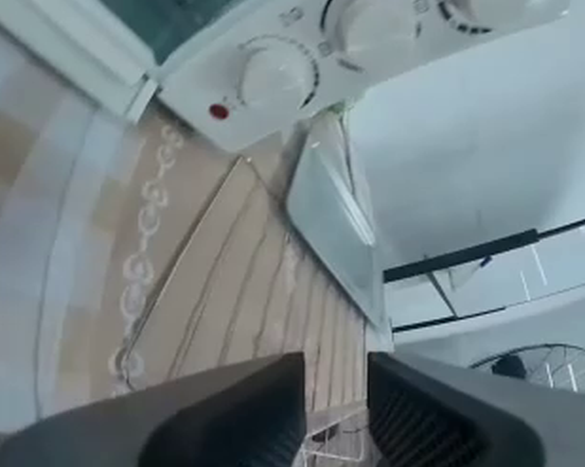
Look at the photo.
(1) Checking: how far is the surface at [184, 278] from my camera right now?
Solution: approximately 18.2cm
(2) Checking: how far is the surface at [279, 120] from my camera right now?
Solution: approximately 18.1cm
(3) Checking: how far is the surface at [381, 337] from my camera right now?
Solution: approximately 46.3cm
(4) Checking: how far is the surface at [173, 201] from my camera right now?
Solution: approximately 18.9cm
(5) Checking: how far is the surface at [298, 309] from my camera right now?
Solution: approximately 28.1cm
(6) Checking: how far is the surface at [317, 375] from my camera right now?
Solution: approximately 27.4cm
